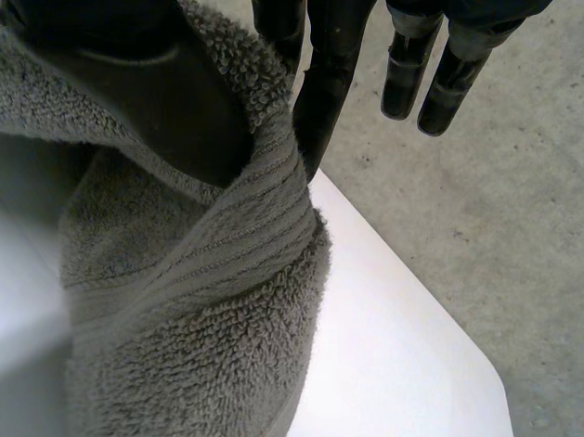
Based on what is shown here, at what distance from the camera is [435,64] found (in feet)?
1.937

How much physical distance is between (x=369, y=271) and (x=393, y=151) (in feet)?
0.770

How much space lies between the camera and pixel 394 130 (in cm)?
63.8

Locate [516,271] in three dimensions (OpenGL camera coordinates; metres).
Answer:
(0.371, -0.087, -0.604)

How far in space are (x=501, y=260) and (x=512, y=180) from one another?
13.4cm

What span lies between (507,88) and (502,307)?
0.359 meters

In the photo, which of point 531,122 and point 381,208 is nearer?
point 531,122

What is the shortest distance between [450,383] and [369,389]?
0.639 feet

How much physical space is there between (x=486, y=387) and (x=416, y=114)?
1.458 feet

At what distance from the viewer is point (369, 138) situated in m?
0.657

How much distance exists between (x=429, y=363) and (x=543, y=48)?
1.566 feet

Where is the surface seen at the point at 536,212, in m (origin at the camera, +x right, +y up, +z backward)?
(0.384, 0.010, -0.575)

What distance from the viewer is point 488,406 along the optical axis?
0.515 m

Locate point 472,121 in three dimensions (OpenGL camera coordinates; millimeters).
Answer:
(289, 157, -586)

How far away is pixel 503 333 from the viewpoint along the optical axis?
63.1 cm

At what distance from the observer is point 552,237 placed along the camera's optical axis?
0.573m

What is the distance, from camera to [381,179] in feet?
2.180

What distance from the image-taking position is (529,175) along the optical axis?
56.9 centimetres

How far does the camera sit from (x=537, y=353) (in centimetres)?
61.5

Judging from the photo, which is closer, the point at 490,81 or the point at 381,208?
the point at 490,81
